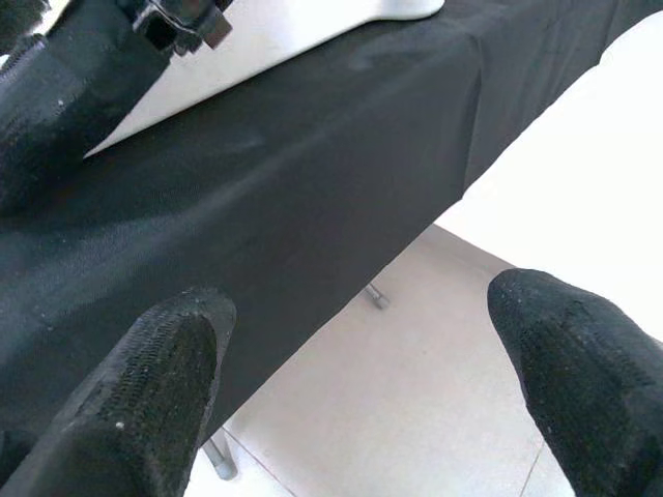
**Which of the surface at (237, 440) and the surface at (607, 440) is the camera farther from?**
the surface at (237, 440)

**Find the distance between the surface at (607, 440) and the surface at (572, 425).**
0.8 centimetres

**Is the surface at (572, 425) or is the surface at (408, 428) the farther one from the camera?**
the surface at (408, 428)

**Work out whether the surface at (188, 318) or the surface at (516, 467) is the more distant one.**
the surface at (516, 467)

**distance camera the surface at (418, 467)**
76.1 centimetres

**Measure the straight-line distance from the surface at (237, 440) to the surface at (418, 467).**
33.8 centimetres

